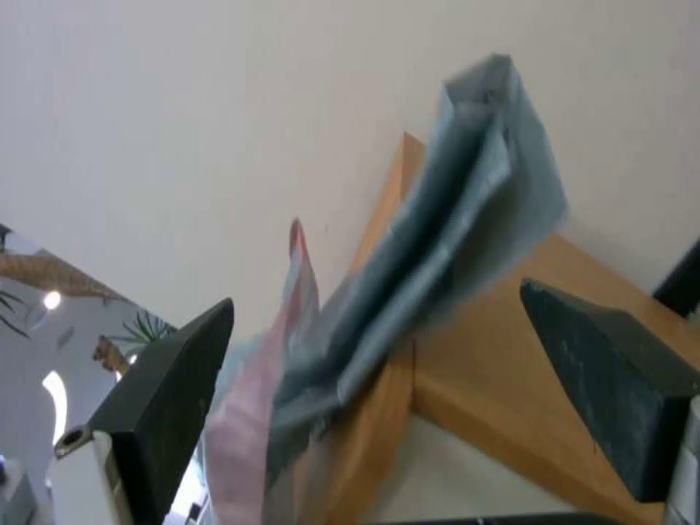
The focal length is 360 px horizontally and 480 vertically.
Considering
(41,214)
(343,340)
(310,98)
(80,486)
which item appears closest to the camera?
(80,486)

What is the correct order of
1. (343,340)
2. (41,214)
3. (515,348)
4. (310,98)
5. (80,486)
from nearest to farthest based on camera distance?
(80,486), (343,340), (515,348), (310,98), (41,214)

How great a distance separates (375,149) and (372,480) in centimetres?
37.9

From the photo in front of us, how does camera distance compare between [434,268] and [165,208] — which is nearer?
[434,268]

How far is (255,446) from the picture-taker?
0.468ft

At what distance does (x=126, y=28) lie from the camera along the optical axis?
18.86 inches

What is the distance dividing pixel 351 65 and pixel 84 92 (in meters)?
0.395

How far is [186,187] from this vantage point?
0.549 meters

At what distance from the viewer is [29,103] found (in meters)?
0.536

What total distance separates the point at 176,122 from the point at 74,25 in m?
0.158

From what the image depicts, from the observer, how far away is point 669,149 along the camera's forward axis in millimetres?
450

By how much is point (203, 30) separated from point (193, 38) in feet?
0.053

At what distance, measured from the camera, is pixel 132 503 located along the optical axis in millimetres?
78

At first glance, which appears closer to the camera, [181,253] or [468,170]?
[468,170]

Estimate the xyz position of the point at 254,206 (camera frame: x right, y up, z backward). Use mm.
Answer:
(-145, 66, -545)

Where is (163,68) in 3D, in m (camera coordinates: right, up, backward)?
(-0.258, 0.204, -0.491)

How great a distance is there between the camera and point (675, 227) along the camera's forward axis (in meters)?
0.484

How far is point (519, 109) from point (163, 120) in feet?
1.695

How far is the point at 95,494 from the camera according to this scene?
0.211 feet

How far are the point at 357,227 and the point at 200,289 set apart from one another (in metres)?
0.288

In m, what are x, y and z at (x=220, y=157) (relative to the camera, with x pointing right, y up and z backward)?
(-0.190, 0.118, -0.524)

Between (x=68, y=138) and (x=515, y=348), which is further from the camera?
(x=68, y=138)

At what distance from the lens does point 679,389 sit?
0.074 m
